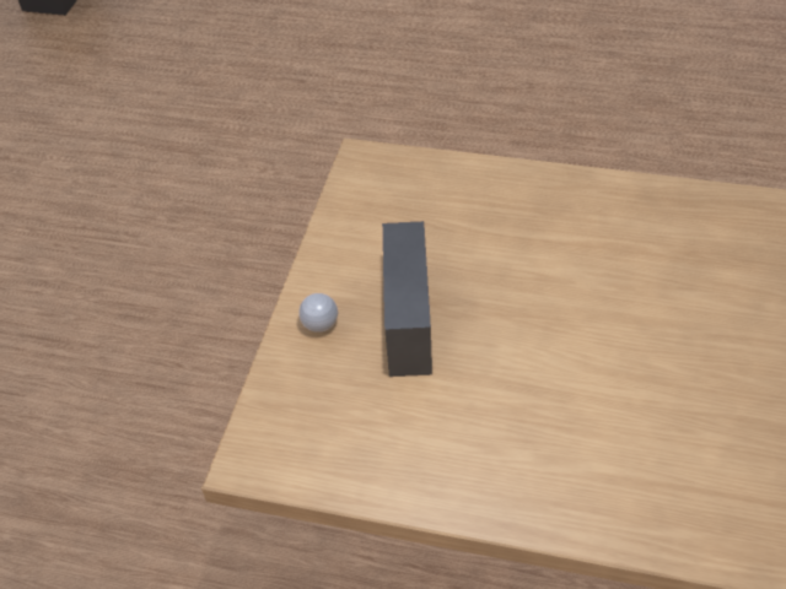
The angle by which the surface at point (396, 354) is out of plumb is 0°.
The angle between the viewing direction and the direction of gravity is 41°.
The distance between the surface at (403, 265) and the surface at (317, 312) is 10.6cm.
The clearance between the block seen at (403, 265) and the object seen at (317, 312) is 5.3cm.
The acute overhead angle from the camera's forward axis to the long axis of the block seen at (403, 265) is 2°.
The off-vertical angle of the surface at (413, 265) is 90°.
